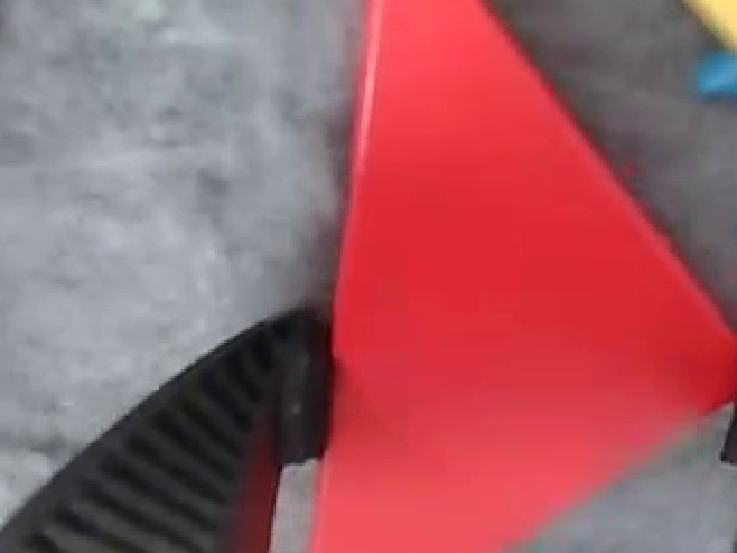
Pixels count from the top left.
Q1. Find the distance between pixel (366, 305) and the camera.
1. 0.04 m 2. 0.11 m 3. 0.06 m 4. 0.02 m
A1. 2

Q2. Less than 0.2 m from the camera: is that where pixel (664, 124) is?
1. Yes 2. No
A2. 1

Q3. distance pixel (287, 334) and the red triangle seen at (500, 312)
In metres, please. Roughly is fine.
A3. 0.02 m

